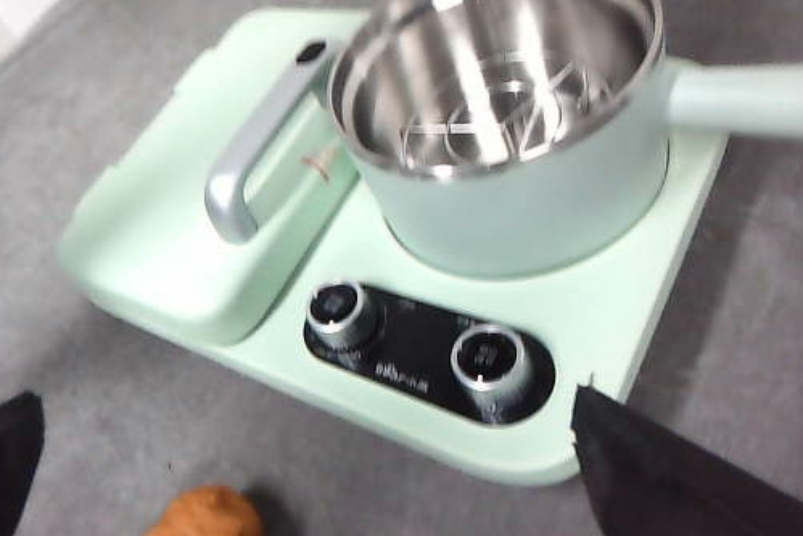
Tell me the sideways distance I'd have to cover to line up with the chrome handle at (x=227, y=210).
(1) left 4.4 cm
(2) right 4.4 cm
(1)
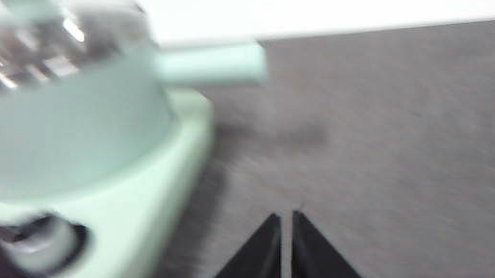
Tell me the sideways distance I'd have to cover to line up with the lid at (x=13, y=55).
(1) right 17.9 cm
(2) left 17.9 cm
(2)
